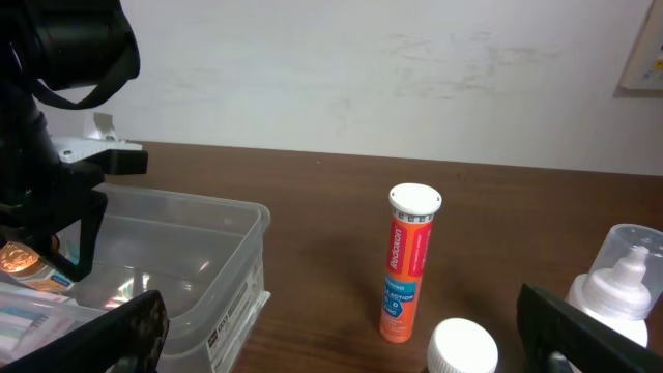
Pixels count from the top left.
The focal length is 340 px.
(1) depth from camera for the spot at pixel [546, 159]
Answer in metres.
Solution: 0.56 metres
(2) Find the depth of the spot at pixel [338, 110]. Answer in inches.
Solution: 23 inches
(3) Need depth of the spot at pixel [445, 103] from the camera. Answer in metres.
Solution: 0.55 metres
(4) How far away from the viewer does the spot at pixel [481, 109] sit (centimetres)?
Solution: 54 centimetres
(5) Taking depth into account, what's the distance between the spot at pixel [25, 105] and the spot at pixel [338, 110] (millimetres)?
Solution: 430 millimetres
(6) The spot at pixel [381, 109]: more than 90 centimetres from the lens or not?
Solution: Nope
